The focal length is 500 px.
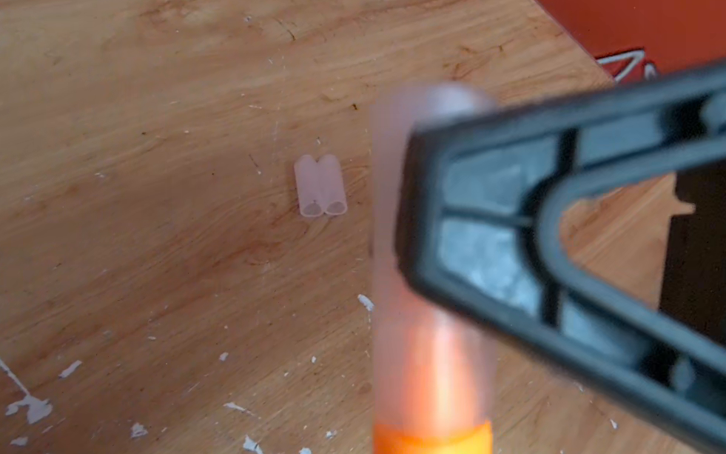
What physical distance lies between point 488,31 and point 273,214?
0.30 meters

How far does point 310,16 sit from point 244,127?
0.433 ft

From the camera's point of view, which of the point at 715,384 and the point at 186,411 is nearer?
the point at 715,384

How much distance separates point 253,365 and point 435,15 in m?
0.36

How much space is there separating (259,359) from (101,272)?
0.306 ft

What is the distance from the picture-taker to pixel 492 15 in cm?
52.0

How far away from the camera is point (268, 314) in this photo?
28.7 cm

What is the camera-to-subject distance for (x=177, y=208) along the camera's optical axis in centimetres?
31.3

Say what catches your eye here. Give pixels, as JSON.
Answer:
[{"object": "pen cap", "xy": [430, 361]}]

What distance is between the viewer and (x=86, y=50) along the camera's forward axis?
14.26 inches

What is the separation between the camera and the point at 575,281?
0.158 feet

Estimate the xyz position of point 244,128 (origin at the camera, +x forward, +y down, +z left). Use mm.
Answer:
(359, -60, 78)

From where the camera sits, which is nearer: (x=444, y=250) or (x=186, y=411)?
(x=444, y=250)

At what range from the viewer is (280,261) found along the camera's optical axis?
0.31 m

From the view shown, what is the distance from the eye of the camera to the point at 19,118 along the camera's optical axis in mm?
321

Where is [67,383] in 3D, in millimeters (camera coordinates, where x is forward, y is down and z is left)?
(246, 71, 139)

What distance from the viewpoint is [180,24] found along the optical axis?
0.40 metres

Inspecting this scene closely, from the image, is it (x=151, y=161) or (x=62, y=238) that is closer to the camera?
(x=62, y=238)
